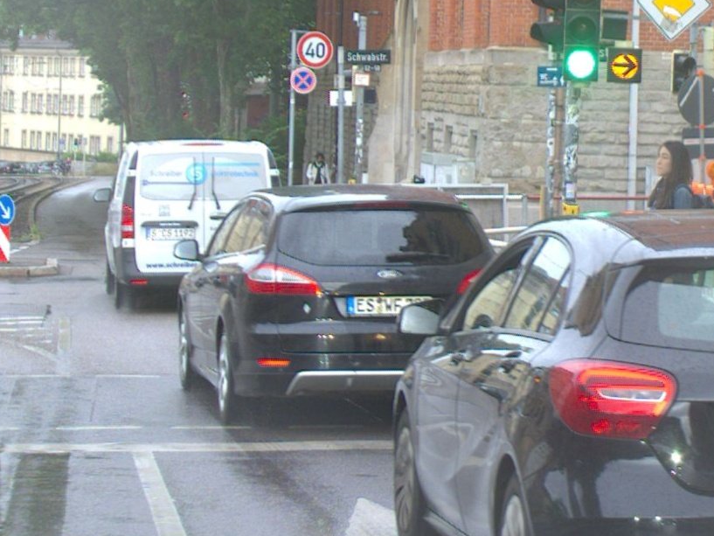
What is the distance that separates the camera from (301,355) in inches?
692

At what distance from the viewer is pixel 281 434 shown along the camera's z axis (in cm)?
1782

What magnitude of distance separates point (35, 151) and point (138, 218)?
7.32 meters

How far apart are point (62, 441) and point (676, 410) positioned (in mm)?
9045

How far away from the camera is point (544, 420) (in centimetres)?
881

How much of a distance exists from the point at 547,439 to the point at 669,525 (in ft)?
1.42

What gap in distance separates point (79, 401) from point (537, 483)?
431 inches

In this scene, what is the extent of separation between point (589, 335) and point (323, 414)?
9104 mm

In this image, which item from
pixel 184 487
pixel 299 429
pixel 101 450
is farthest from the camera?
pixel 299 429

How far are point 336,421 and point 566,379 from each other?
33.4 feet

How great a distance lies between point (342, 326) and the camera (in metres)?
17.5

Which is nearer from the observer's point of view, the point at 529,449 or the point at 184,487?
the point at 529,449

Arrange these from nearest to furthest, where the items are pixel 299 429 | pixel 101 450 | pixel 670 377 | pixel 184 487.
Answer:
pixel 670 377, pixel 184 487, pixel 101 450, pixel 299 429

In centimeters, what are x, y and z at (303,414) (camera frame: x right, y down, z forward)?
(-31, 86, 1773)

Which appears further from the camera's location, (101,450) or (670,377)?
(101,450)

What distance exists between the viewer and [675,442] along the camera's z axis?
8691 mm

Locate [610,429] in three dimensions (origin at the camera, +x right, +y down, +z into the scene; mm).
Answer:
(740, 470, 8757)

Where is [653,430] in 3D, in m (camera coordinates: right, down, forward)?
(0.86, 0.47, 8.75)

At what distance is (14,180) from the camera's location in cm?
4119

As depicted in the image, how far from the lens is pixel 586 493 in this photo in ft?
28.7

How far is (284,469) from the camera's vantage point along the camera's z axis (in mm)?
15687

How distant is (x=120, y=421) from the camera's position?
743 inches
